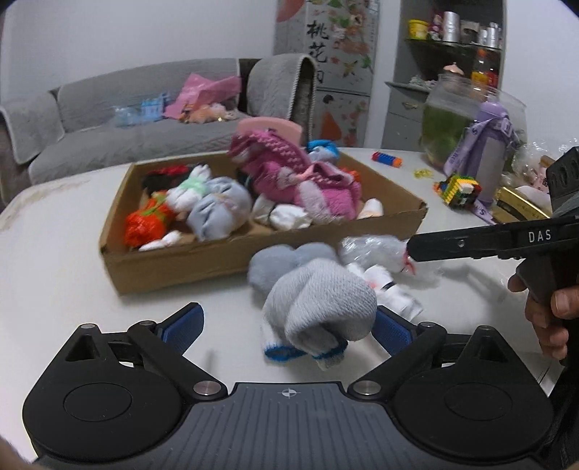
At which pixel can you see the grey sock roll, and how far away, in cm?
(318, 304), 11.9 cm

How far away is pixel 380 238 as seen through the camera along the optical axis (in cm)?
23.2

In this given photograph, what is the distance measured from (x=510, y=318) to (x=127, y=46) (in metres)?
1.934

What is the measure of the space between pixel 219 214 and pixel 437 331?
20.4cm

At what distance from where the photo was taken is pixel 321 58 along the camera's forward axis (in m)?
1.171

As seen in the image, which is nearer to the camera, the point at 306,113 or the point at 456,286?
the point at 456,286

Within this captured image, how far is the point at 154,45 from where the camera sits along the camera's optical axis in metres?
1.133

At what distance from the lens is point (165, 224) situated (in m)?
0.258

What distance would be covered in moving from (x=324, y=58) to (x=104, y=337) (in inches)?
60.15

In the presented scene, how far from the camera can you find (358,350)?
0.590 ft

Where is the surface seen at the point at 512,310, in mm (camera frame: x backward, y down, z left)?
(-210, 67, -239)

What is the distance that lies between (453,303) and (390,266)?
76mm

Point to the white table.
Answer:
(54,289)

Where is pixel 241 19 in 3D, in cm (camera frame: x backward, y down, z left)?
(-124.3, -144.7, 29.9)

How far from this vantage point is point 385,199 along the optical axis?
33.0 cm

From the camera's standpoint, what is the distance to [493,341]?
0.069 metres

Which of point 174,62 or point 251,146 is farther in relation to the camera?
point 174,62

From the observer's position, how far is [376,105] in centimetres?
139.5

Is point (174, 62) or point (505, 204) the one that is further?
point (174, 62)
